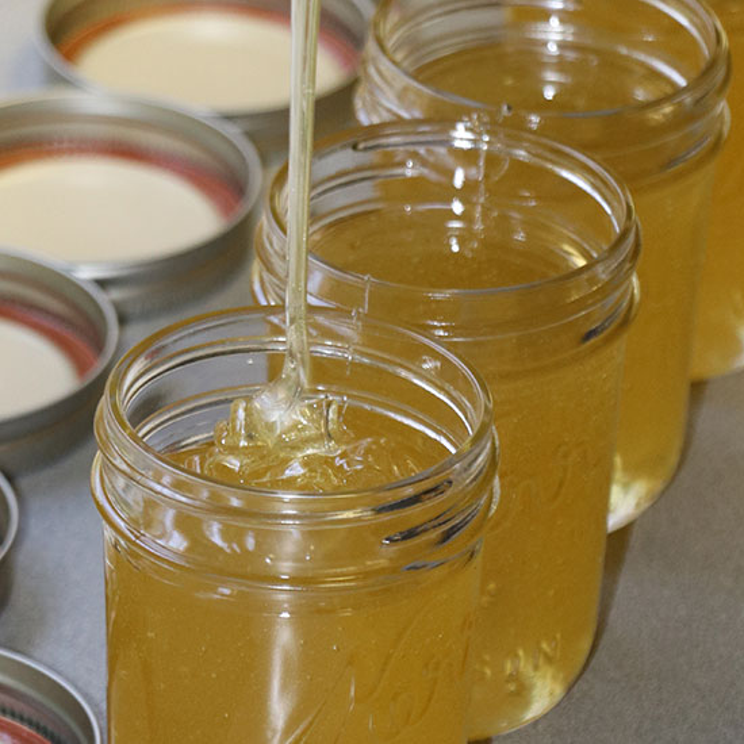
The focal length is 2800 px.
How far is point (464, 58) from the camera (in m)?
0.56
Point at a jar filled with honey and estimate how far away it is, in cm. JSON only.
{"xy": [591, 103], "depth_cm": 55.5}
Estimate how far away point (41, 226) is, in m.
0.66
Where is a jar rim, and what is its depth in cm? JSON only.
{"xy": [291, 498], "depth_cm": 43.5}
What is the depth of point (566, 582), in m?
0.51
